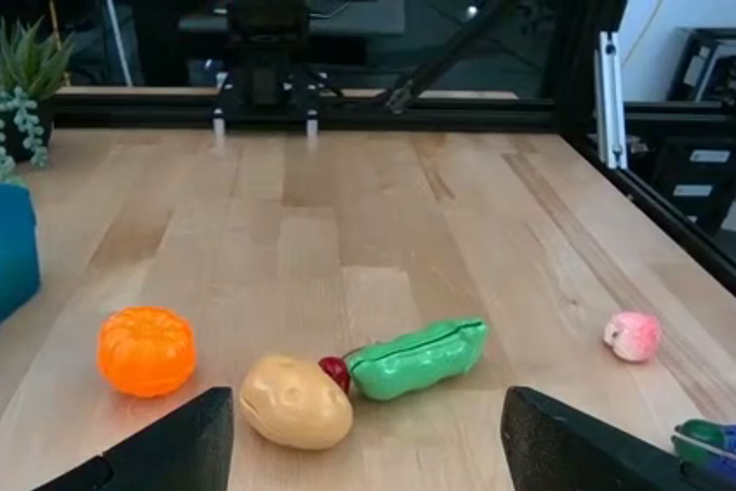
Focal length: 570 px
[request] With the gripper opened to 7.2cm, will the green pea pod at (406, 364) fit between the fingers?
(a) Yes
(b) No
[reply] a
[request] What is the depth value of the green pea pod at (406, 364)?
(a) 29.2cm
(b) 14.4cm
[reply] a
